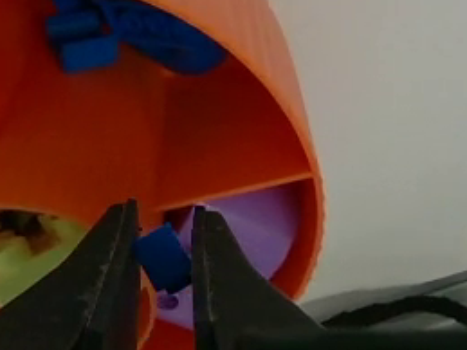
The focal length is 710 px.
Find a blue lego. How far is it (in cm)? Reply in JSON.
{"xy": [159, 251], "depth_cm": 13.4}
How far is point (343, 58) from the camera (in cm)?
25.7
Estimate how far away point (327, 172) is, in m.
0.286
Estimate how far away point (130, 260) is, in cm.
12.1
